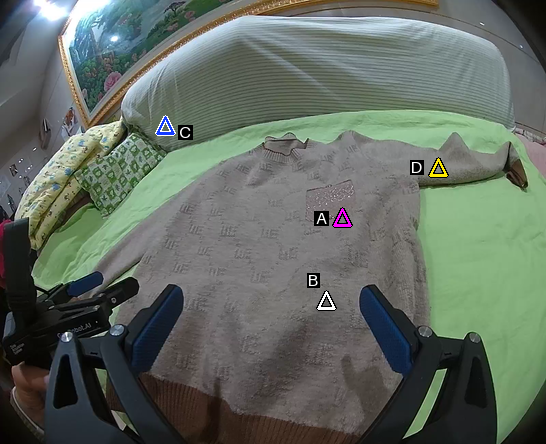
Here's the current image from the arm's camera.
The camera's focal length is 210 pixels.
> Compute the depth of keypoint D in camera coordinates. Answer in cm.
25.1
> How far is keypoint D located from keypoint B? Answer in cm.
28.6
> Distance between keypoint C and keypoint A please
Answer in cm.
63.4
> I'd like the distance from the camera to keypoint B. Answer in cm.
17.0
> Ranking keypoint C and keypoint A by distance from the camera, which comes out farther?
keypoint C
